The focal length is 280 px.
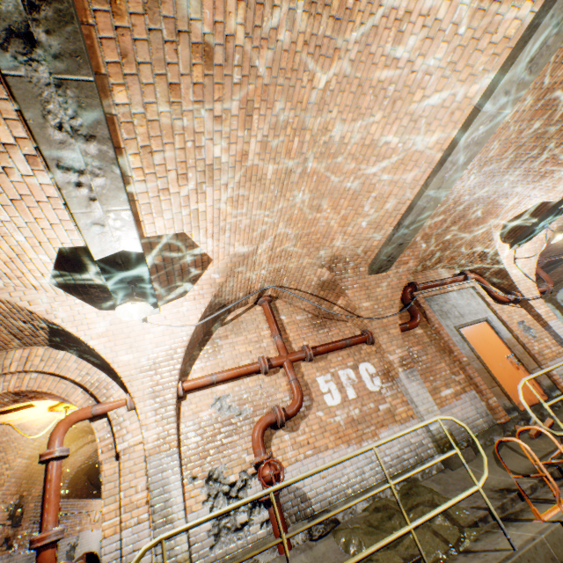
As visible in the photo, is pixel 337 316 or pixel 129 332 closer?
pixel 129 332

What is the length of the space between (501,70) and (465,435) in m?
6.29

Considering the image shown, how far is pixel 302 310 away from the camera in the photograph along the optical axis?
22.6 ft

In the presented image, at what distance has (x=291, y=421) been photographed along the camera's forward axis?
5305 millimetres

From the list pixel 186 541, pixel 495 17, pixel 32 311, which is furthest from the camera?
pixel 32 311

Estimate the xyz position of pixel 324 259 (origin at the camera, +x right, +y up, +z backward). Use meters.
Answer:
(0.89, 0.45, -5.88)

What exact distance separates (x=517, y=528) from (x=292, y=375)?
3609 mm

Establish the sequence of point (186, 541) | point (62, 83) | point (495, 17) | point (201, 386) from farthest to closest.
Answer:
point (201, 386)
point (186, 541)
point (495, 17)
point (62, 83)

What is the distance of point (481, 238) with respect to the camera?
307 inches

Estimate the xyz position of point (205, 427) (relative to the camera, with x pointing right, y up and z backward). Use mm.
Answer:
(-1345, -2589, -4977)

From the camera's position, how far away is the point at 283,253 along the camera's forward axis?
5.57 metres

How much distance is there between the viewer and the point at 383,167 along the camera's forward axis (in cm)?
441

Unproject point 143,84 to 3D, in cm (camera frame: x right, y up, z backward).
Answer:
(-122, 176, -250)

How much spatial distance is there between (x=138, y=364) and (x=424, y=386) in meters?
5.72

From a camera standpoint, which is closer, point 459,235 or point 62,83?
point 62,83

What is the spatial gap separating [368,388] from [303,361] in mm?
1470

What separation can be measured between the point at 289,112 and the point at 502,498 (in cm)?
588

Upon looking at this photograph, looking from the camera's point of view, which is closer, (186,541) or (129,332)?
(186,541)

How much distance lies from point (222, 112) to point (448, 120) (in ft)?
10.2

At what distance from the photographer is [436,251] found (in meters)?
7.77

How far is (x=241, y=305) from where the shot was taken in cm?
652

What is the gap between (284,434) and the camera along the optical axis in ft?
16.9

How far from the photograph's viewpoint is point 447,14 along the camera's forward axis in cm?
300
